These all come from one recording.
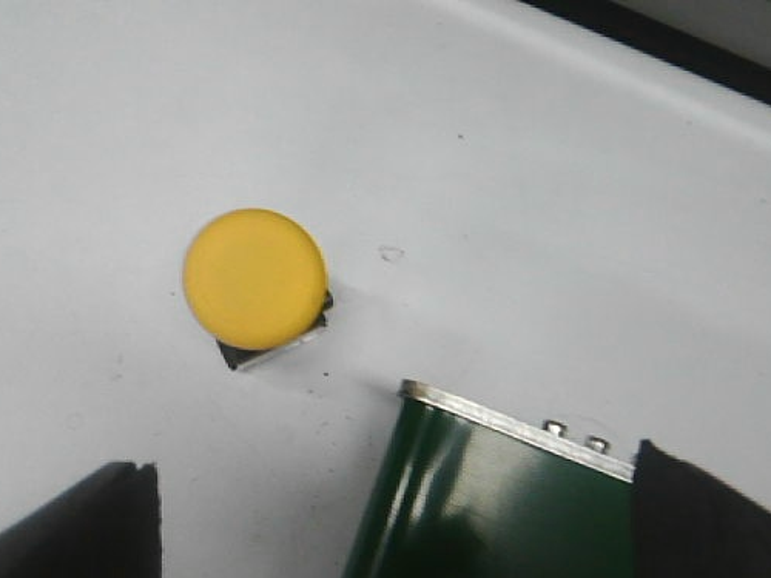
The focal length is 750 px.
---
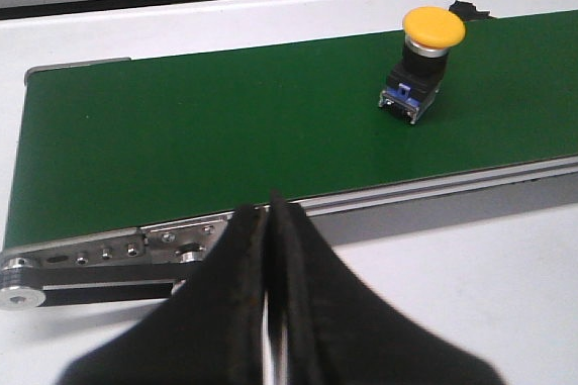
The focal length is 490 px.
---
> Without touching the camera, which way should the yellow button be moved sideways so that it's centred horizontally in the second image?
left
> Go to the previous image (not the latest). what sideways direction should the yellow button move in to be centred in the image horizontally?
right
